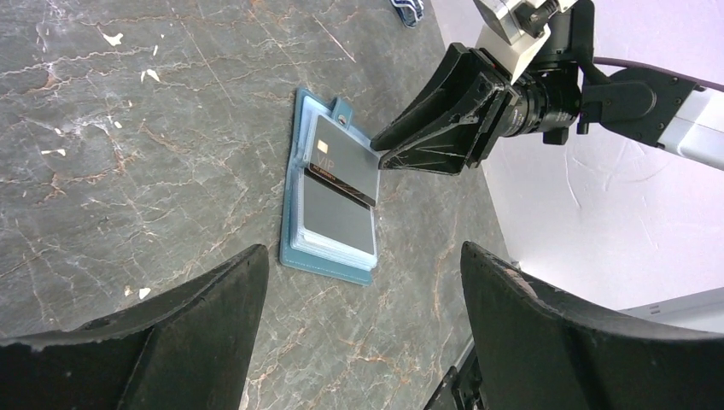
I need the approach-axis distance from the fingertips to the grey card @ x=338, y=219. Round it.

About 10 centimetres.

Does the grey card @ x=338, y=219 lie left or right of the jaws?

Left.

